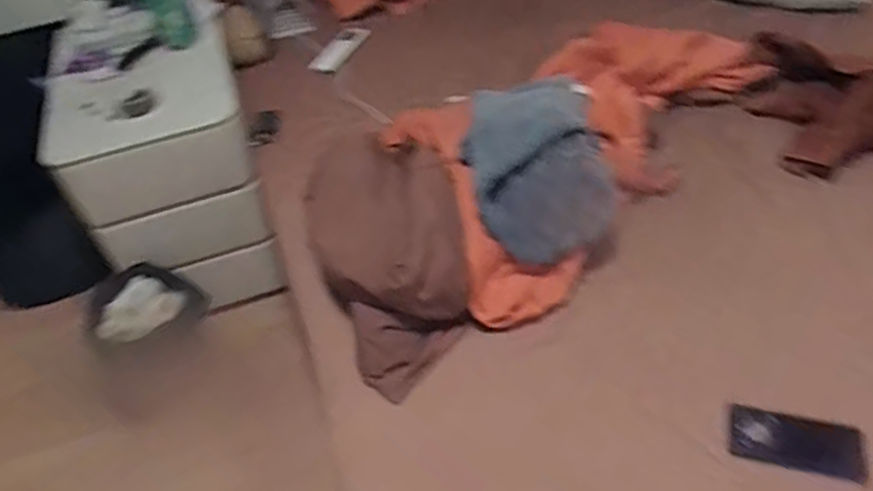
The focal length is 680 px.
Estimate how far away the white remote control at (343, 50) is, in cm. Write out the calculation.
Edge pixels: (361, 28), (318, 72)
Physical span across the line of sight ≈ 14.3 cm
Span in the image = √((361 - 318)² + (72 - 28)²) = 62 px
Depth = focal length · physical span / span in the image = 680 · 14.3 / 62 = 156.8 cm
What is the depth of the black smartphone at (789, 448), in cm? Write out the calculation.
Edge pixels: (729, 428), (866, 458)
Physical span across the line of sight ≈ 18.5 cm
Span in the image = √((866 - 729)² + (458 - 428)²) = 140 px
Depth = focal length · physical span / span in the image = 680 · 18.5 / 140 = 89.9 cm
